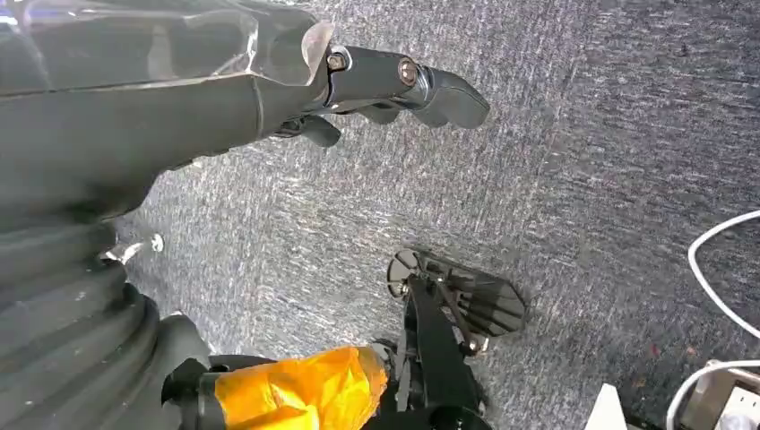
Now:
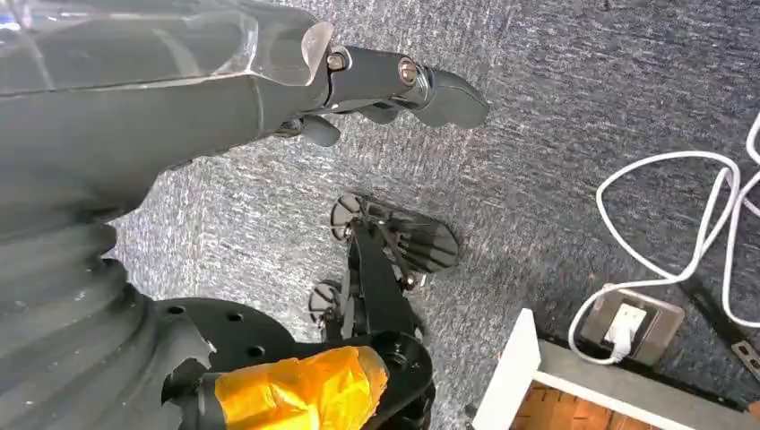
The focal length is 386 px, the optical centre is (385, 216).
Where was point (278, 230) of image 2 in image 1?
[334, 285]
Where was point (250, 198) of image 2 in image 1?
[308, 251]
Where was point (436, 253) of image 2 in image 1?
[500, 314]
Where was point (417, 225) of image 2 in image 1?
[478, 283]
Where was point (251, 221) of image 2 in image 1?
[307, 275]
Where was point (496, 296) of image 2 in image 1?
[571, 367]
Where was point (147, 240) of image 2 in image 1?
[209, 290]
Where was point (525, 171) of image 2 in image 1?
[599, 227]
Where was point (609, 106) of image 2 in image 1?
[697, 155]
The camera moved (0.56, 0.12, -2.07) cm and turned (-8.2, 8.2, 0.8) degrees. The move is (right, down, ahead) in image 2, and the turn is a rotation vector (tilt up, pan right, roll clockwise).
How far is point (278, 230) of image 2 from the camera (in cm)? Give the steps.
Same point in image 1: (334, 285)
Lens distortion: small
Corrected for the turn = (334, 285) rotated by (8.2, -8.2, -0.8) degrees = (278, 231)
Disparity in y = 231 - 230 = 1 px, too small to triangulate
Estimated depth: about 76.5 cm
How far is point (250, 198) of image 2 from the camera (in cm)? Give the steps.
Same point in image 1: (308, 251)
Lens distortion: small
Corrected for the turn = (308, 251) rotated by (8.2, -8.2, -0.8) degrees = (249, 197)
Disparity in x = 249 - 250 = -1 px, too small to triangulate
Estimated depth: about 76.7 cm
